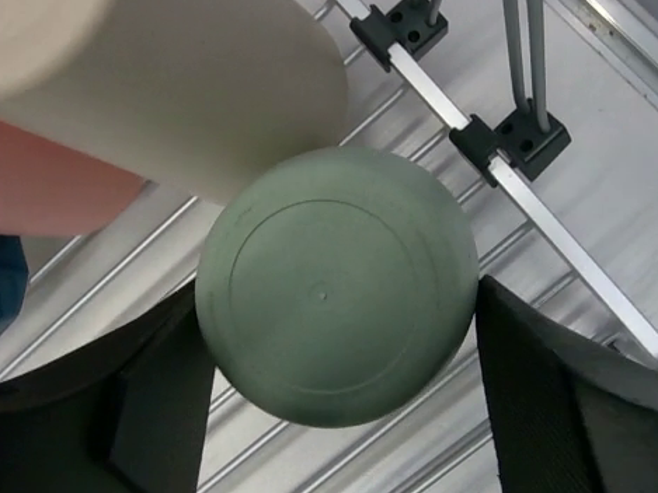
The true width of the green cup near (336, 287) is 0.06 m.
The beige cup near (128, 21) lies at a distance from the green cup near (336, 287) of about 0.07 m.
